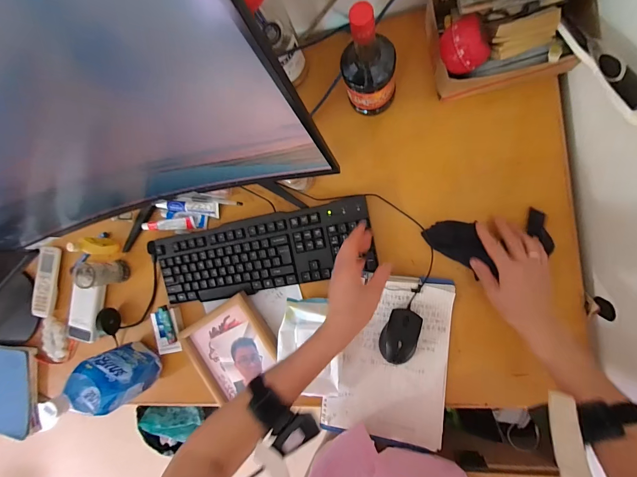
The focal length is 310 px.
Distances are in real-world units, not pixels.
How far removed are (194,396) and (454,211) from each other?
0.753m

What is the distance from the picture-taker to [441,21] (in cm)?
52.3

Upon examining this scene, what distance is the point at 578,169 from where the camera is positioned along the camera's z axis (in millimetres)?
515

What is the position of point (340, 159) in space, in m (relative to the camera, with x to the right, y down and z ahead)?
(0.042, -0.152, 0.599)

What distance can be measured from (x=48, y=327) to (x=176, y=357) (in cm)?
34.2

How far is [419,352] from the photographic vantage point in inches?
22.29

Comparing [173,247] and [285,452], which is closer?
[285,452]

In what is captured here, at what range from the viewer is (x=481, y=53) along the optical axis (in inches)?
17.56

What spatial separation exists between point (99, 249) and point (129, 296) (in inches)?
5.17

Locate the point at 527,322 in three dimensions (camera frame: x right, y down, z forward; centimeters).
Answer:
(29.0, 11.8, 43.3)

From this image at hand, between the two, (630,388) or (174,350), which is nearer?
(630,388)

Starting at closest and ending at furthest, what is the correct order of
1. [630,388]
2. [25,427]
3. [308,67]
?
[630,388] → [308,67] → [25,427]

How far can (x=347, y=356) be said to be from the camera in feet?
1.954

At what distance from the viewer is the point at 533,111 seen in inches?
20.52

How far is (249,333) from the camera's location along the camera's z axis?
0.626 m

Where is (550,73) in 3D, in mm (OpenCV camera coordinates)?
(390, -278, 525)

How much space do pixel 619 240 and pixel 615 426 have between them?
248 millimetres

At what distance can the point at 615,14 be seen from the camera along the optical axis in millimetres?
410

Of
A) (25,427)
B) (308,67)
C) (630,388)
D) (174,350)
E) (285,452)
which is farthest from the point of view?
(25,427)

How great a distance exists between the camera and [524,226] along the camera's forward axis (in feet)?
1.727

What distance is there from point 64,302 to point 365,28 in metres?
0.864

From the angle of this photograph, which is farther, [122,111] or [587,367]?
[122,111]

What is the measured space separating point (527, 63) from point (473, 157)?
0.150 m
